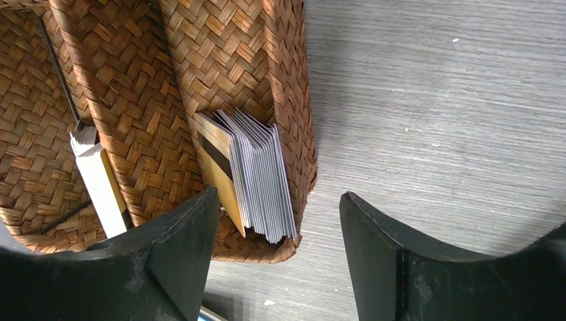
The wicker basket seen at (293, 101) — depth?
A: 14.2 centimetres B: 24.4 centimetres
A

Tell me if the spot at (522, 147) is nearer to the camera than 29 centimetres.
A: No B: Yes
B

Find the depth of the credit cards seen at (263, 174).
A: 13.6 centimetres B: 7.4 centimetres
A

Does the spot at (275, 46) or the spot at (270, 213) sit farther from the camera?
A: the spot at (275, 46) B: the spot at (270, 213)
B

checking depth order, the spot at (356, 51) or the spot at (186, 245) nearer the camera?
A: the spot at (356, 51) B: the spot at (186, 245)
B

